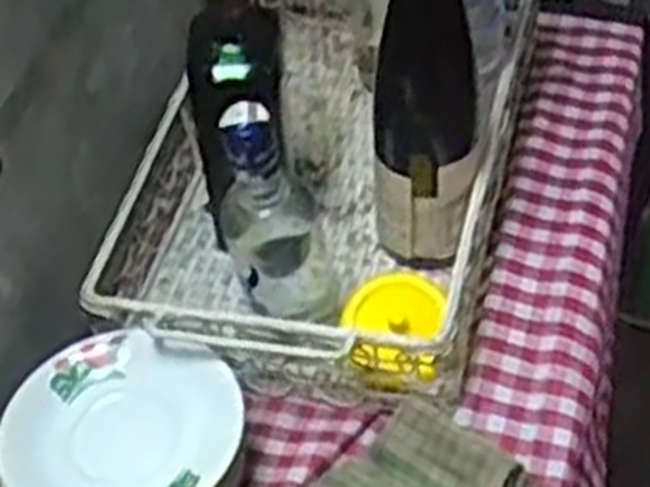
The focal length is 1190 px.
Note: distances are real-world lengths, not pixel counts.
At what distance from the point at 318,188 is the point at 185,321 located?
22.0 cm

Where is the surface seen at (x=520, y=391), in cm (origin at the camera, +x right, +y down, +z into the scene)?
(13.3, 10.0, 79.6)

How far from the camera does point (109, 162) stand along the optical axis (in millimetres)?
880

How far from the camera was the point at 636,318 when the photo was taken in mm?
1659

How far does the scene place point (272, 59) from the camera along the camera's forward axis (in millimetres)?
799

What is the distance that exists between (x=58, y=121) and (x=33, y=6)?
82mm

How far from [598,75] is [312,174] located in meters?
0.26

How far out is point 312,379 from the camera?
0.81 meters

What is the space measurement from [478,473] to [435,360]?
7.6 cm

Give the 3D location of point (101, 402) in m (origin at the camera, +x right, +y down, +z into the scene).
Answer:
(-0.141, 0.100, 0.753)

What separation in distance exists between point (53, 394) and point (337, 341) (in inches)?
7.21

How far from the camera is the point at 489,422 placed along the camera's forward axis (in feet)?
2.57

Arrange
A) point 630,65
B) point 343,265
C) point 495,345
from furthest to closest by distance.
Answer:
point 630,65
point 343,265
point 495,345

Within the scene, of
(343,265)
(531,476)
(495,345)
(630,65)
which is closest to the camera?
(531,476)

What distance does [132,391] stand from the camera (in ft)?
2.48

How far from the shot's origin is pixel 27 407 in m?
0.76

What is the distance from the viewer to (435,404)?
77.7cm

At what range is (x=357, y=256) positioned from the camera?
2.969 feet

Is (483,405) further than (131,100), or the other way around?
(131,100)

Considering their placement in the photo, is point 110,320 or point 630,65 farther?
point 630,65

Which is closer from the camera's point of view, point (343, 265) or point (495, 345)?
point (495, 345)

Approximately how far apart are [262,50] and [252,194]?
107mm

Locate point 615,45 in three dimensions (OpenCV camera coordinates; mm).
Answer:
(247, -169, 1004)
